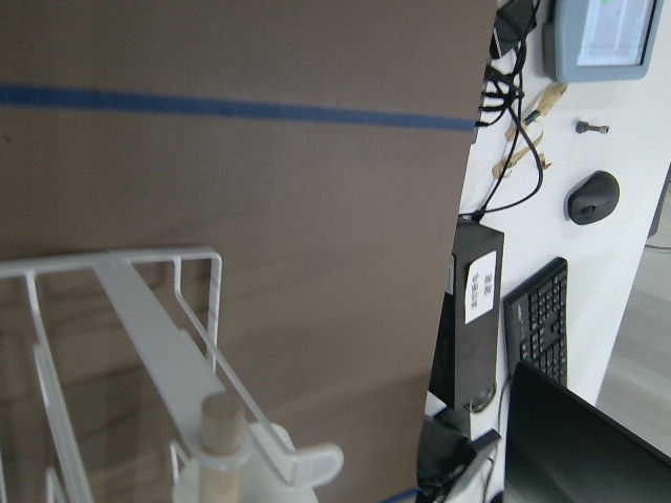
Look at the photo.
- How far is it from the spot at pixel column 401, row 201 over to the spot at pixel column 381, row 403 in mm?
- 207 millimetres.
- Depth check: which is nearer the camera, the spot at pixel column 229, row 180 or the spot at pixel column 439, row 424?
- The spot at pixel column 229, row 180.
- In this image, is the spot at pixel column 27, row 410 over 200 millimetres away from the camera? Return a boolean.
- True
